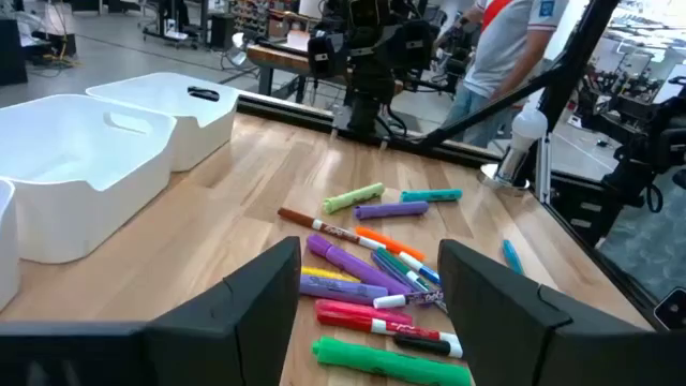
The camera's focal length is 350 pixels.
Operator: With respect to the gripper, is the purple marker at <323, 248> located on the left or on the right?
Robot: Left, judging by the image.
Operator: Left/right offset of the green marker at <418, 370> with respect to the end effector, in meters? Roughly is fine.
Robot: That's 0.04 meters to the right.
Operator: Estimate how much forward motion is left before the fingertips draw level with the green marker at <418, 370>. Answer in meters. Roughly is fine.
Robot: Close to 0.10 meters.
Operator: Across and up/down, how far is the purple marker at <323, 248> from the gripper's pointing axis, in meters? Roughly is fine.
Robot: It's 0.03 meters to the left and 0.12 meters down in the gripper's frame.
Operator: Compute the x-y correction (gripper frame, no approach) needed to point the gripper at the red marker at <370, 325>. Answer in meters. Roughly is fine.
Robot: To line the gripper up with the red marker at <370, 325> in its own frame, it should move 0.01 meters to the right and 0.14 meters down.
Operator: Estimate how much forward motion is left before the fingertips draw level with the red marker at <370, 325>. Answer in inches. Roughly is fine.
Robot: About 5 inches.
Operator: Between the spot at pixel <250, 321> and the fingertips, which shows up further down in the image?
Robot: The spot at pixel <250, 321> is further down in the image.
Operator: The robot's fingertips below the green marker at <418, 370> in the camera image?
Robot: No.
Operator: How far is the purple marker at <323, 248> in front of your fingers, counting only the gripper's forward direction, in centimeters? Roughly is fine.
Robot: 23 centimeters.
